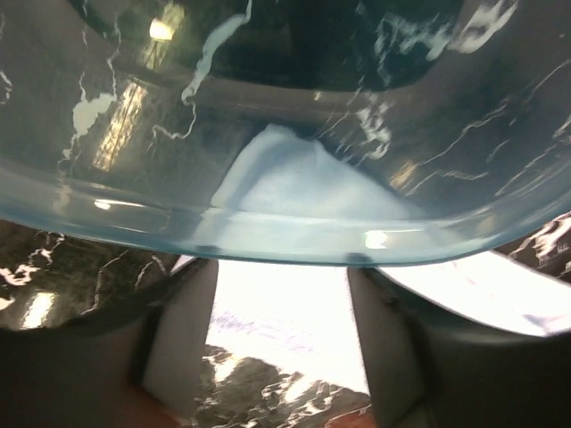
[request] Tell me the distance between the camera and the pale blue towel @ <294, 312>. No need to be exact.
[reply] The pale blue towel @ <294, 312> has a depth from the camera of 0.24 m.
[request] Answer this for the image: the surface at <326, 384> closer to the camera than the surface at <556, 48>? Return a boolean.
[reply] False
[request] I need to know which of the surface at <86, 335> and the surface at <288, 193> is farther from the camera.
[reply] Of the surface at <86, 335> and the surface at <288, 193>, the one with the larger depth is the surface at <288, 193>.
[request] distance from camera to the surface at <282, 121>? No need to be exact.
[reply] In this image, the depth of the surface at <282, 121> is roughly 0.18 m.
